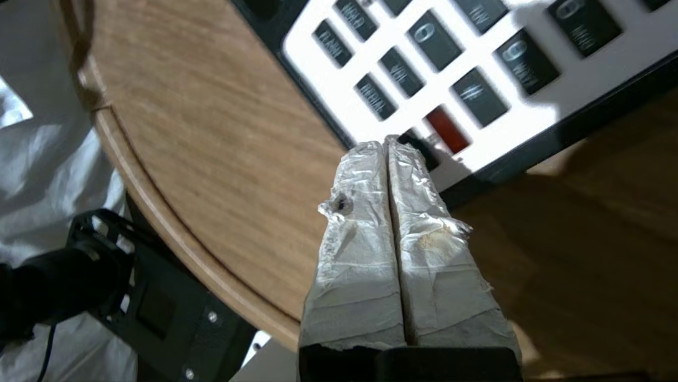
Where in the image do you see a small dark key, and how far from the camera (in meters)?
[413, 141], 0.118 meters

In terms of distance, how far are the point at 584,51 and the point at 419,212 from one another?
0.050 meters

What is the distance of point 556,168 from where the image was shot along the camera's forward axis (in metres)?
0.135

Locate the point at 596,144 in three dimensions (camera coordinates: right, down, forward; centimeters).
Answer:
(8.3, -1.5, 12.6)

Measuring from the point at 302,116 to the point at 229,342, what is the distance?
363mm

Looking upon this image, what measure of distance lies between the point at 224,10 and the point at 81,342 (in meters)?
0.828

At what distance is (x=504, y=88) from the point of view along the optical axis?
95mm

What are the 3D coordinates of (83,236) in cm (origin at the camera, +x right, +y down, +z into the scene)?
(-32.5, 5.8, 51.2)

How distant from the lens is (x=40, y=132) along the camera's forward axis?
54.9 cm

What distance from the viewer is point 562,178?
135mm

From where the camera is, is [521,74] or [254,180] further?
[254,180]

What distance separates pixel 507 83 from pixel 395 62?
0.031 m

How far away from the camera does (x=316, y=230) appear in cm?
19.6

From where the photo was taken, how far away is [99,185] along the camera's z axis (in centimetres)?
64.7

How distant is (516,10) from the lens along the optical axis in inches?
3.40

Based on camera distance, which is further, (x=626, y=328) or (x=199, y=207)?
(x=199, y=207)

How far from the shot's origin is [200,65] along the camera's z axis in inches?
7.61

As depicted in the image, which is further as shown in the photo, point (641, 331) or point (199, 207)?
point (199, 207)

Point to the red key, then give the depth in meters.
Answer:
(445, 127), 0.110 meters
